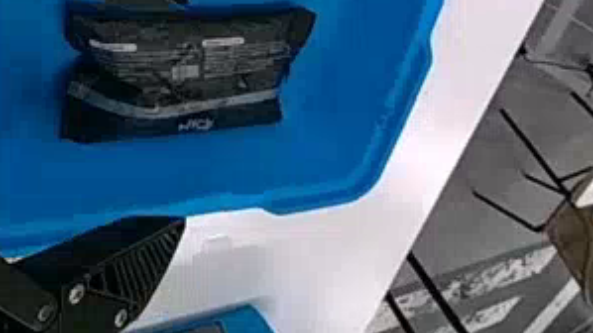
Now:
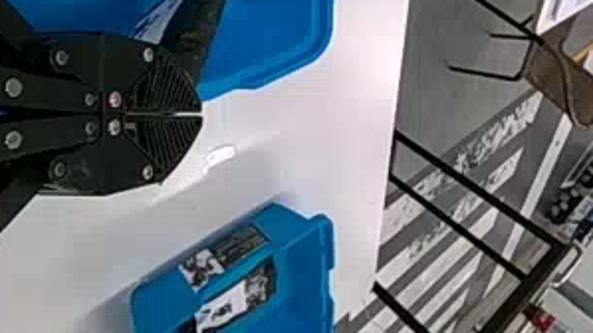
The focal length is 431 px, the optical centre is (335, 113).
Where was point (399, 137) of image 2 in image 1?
hidden
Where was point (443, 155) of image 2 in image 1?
[436, 276]
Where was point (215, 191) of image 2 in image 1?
[195, 278]
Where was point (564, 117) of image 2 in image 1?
[572, 282]
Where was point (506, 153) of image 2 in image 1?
[502, 296]
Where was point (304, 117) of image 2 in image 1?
[316, 231]
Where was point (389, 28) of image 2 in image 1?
[434, 170]
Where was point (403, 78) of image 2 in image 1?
hidden
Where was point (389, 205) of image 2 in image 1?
hidden
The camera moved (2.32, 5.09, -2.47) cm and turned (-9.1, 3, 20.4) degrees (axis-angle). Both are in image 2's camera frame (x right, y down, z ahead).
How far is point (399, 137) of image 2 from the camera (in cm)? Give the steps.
Match in image 1: hidden, so can't triangulate
Estimated depth ≈ 215.7 cm
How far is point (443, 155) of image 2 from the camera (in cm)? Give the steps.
Match in image 1: (436, 276)
Lens distortion: small
Without the rotation = (436, 276) rotated by (9.1, -3, -20.4) degrees = (445, 163)
Parallax in y = 163 - 155 = 8 px, too small to triangulate
Estimated depth ≈ 285.1 cm
